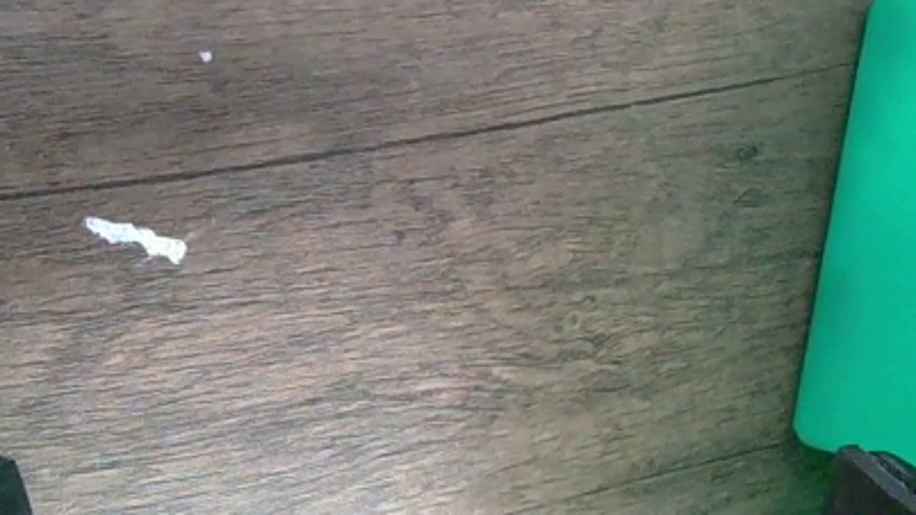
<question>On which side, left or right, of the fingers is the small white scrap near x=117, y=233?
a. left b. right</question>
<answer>a</answer>
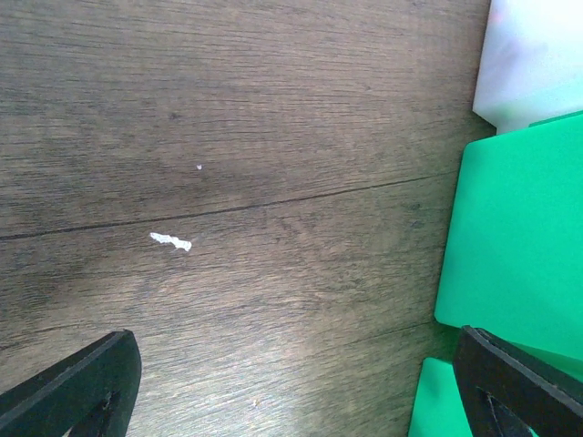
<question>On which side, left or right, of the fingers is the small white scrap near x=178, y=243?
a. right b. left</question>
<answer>b</answer>
